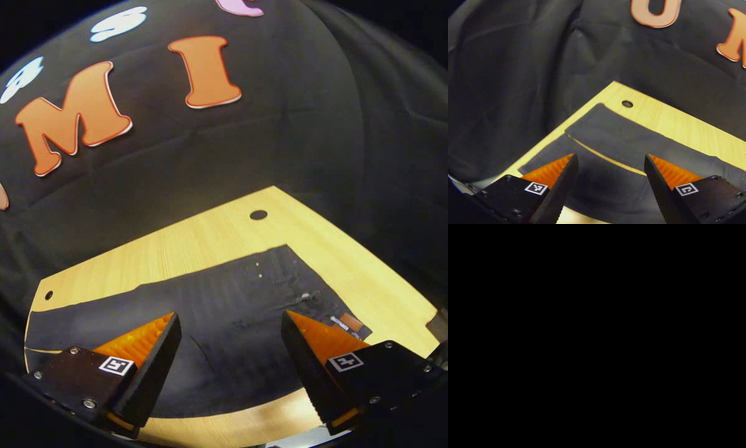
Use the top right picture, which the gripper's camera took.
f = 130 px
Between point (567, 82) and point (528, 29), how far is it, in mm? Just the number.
428
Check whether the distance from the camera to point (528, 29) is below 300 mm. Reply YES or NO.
NO
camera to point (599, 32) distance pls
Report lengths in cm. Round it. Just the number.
59
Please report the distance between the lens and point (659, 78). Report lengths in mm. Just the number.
559
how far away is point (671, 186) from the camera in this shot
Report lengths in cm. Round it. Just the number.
8
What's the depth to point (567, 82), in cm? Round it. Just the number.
77
